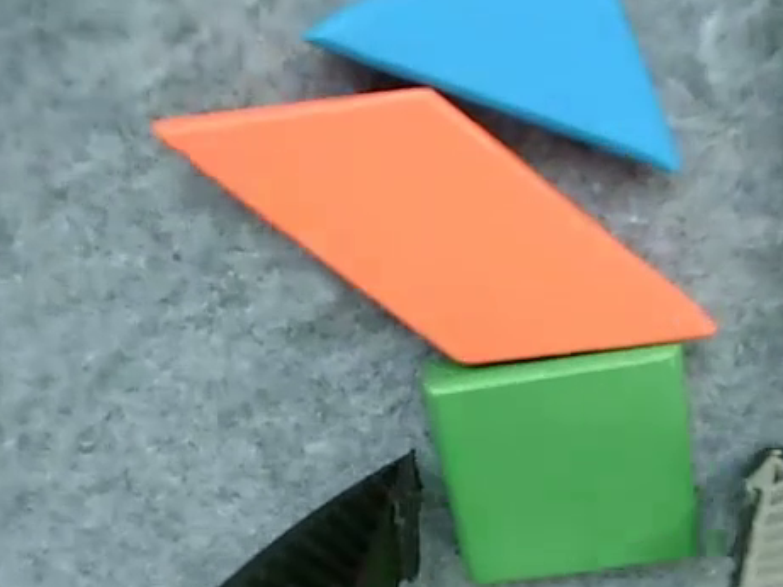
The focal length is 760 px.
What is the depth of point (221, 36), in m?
0.10
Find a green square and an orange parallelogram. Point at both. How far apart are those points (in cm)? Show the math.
Green square: pixel (563, 462), depth: about 10.6 cm
Orange parallelogram: pixel (430, 221), depth: about 9.5 cm
Gap in the image plane: about 3.6 cm
Depth gap = 10.6 - 9.5 = 1.1 cm
Total distance = sqrt(gap in the image plane^2 + depth gap^2) = sqrt(3.6^2 + 1.1^2) = 3.8 cm
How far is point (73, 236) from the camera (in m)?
0.11
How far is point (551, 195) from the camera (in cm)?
9.4
